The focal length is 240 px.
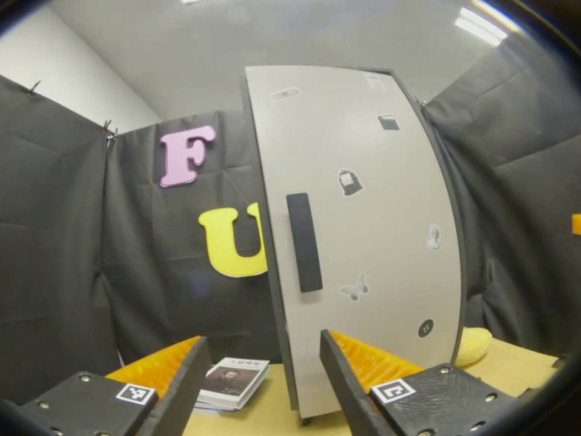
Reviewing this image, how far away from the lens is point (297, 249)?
356mm

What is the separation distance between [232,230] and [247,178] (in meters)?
0.277

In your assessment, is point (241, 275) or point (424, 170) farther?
point (241, 275)

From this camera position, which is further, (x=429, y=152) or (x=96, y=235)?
(x=96, y=235)

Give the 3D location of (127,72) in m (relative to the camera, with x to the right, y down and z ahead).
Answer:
(-1.612, -1.760, 1.549)

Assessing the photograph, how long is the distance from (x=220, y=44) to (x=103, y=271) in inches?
91.57

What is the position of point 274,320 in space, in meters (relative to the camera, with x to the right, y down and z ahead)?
(-0.057, 0.486, 0.897)

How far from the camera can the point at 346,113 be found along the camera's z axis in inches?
16.87

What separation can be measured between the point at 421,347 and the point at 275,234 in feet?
1.324

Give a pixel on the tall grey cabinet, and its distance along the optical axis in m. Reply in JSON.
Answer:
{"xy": [367, 248], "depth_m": 0.385}

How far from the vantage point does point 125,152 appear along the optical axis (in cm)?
103.3

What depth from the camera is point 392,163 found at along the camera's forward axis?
16.07 inches

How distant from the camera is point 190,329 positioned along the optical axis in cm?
86.0

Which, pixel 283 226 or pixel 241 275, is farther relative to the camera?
pixel 241 275

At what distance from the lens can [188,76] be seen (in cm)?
194.6

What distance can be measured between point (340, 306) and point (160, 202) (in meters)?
0.955

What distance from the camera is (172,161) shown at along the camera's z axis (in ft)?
3.409

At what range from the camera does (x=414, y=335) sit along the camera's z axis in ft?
1.191
